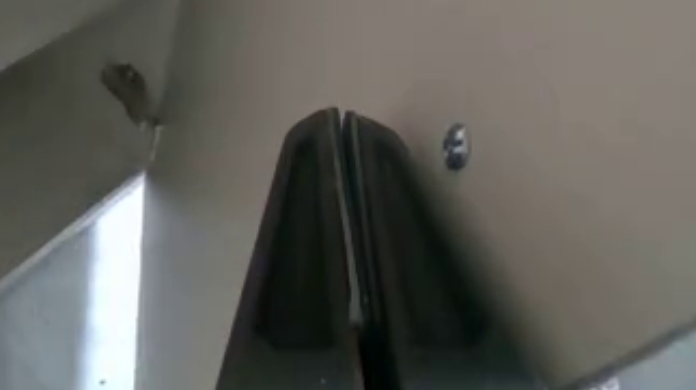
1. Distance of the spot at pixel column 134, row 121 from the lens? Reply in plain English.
The spot at pixel column 134, row 121 sits 62.6 cm from the camera.
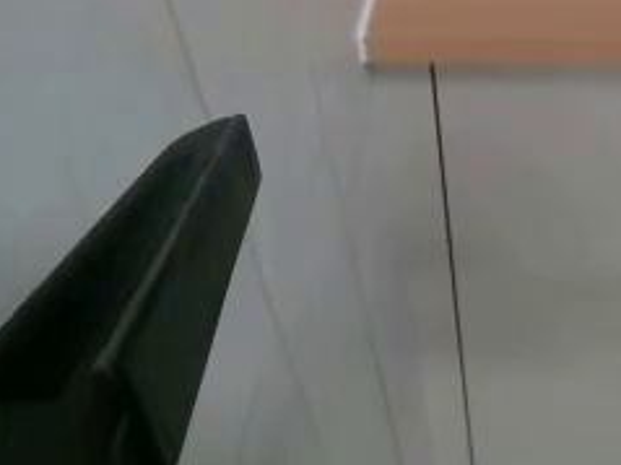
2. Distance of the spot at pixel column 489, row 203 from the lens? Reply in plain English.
The spot at pixel column 489, row 203 sits 50.2 cm from the camera.
